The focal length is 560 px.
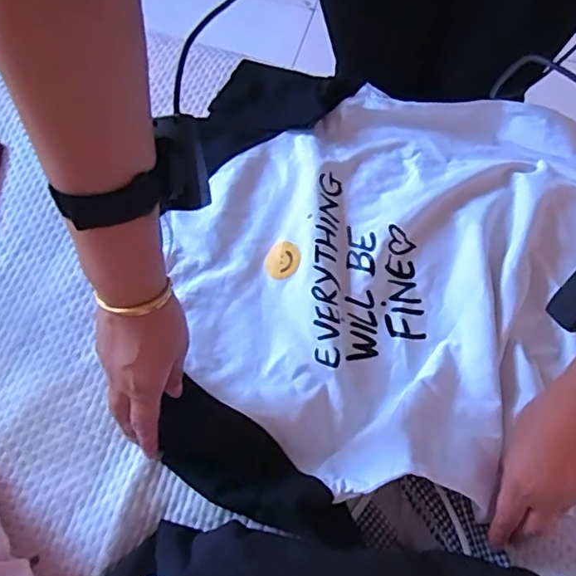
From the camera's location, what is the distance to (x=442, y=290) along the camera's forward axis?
57.3cm

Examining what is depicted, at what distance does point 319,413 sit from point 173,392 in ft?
0.441

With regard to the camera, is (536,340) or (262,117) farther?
(262,117)

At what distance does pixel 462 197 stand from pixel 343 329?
19.7 centimetres

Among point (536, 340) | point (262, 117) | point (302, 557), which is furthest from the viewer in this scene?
point (262, 117)

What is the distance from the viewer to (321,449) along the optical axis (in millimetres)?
517

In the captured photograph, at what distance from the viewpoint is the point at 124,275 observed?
1.394ft

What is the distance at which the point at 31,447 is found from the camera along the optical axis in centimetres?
54.1

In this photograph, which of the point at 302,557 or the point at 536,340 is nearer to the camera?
the point at 302,557

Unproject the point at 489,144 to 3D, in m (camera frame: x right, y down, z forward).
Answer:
(0.240, -0.169, 0.643)

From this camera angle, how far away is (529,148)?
625mm

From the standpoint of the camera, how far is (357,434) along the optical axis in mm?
520

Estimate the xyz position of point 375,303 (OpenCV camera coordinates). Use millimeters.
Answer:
(92, 15, 569)

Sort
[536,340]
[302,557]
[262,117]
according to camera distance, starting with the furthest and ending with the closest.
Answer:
[262,117]
[536,340]
[302,557]

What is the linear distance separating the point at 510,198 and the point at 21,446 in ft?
1.791

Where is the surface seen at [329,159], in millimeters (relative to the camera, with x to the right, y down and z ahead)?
(48, -140, 609)

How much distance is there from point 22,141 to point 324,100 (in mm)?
357

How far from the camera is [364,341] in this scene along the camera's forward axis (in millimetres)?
559

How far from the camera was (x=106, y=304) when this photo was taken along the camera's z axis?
434 mm

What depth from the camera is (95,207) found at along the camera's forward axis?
0.371 metres

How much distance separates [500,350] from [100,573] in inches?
15.94

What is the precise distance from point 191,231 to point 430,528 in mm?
373
